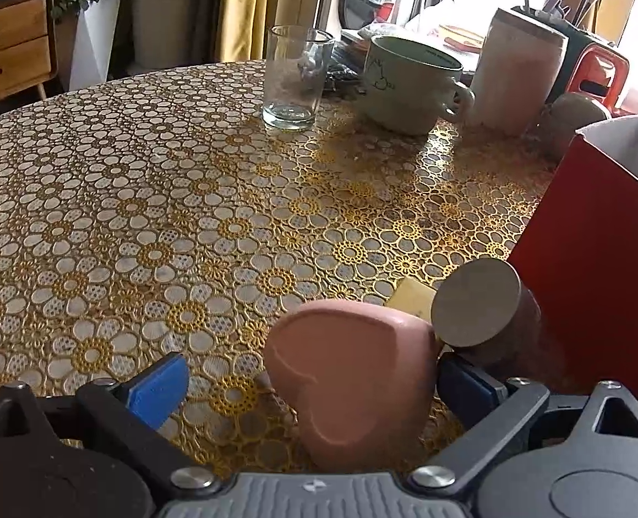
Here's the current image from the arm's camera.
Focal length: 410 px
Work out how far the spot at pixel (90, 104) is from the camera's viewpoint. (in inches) approximately 12.4 in
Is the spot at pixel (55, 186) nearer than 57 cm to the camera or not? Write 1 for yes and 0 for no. 1
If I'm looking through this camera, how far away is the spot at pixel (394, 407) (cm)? approximately 12.1 cm
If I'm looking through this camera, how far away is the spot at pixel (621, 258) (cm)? approximately 15.2 cm
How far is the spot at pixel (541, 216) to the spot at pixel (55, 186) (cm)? approximately 28.8 cm
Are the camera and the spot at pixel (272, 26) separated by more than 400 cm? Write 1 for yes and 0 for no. 0
